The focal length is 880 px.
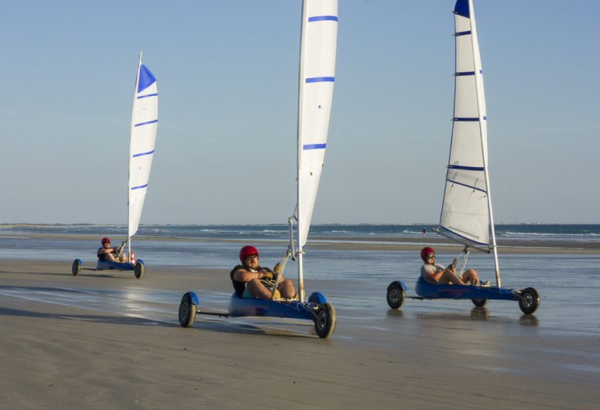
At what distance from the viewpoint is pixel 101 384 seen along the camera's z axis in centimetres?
769

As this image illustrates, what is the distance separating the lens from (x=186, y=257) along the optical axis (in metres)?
38.3

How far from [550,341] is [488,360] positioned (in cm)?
210

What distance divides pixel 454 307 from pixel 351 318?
3.34m

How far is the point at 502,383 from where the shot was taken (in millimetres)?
8125

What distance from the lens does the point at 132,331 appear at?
1174 cm

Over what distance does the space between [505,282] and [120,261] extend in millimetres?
11412

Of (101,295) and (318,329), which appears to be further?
(101,295)

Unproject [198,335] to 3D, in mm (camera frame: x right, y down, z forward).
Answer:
(-1335, 1717, 11570)

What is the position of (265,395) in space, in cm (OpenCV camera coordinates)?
(-29, 160, 738)

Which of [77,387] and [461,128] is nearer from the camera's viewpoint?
[77,387]

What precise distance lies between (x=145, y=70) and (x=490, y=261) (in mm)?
14659

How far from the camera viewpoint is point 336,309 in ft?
50.4

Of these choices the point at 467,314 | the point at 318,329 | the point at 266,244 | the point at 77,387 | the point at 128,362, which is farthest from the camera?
the point at 266,244

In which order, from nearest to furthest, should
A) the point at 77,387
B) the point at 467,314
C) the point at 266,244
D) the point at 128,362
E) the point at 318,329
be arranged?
the point at 77,387
the point at 128,362
the point at 318,329
the point at 467,314
the point at 266,244

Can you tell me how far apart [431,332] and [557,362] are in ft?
9.78

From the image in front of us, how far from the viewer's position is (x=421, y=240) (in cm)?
6700

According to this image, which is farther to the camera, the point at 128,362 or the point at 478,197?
the point at 478,197

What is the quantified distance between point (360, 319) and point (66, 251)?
34.3m

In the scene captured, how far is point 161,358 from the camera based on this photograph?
9305 millimetres

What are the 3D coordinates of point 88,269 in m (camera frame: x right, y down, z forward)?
(-6.20, 1.90, 25.77)

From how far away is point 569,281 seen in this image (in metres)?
22.3

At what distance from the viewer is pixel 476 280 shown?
53.5ft
